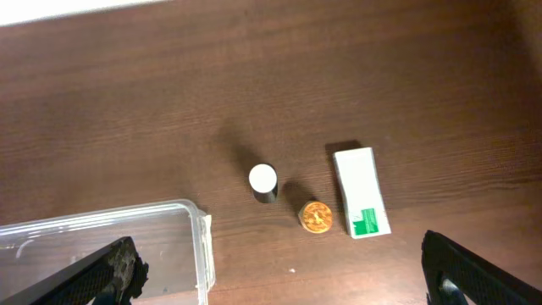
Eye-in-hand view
[request] If only the left half of the picture were blacked out, would the white box located at <367, 224> be mostly blacked out too?
[reply] No
[request] Would the centre of the photo get closer to the white box located at <367, 224> if the white box located at <367, 224> were nudged slightly rightward?
[reply] No
